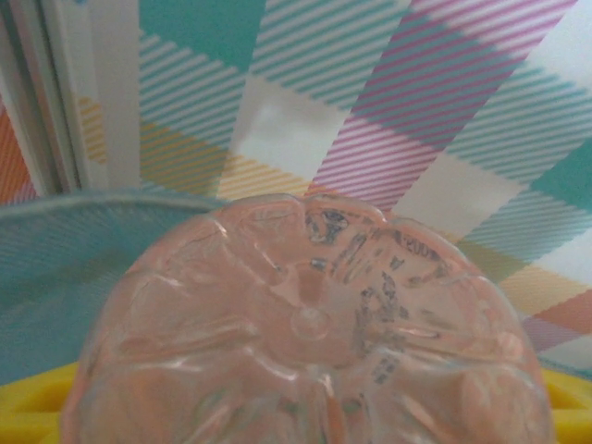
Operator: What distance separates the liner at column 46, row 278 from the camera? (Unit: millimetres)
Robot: 162mm
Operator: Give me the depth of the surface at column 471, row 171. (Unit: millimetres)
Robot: 320mm
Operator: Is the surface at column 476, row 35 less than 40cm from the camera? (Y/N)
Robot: Y
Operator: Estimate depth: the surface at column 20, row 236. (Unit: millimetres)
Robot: 141mm
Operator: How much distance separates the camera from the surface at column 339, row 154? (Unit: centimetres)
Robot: 33.2cm
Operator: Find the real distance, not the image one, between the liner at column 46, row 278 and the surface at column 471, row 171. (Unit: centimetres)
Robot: 32.1cm
